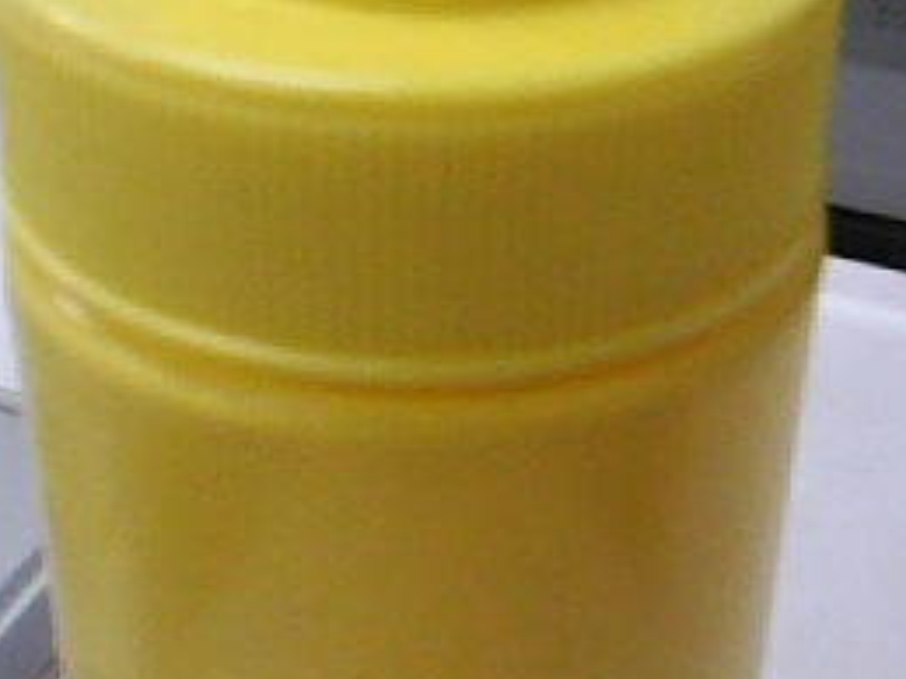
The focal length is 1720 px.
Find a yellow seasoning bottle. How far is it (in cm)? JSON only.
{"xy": [414, 43], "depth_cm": 10.1}
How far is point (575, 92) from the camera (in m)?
0.098
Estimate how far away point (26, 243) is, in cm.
11.7
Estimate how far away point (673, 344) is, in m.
0.109
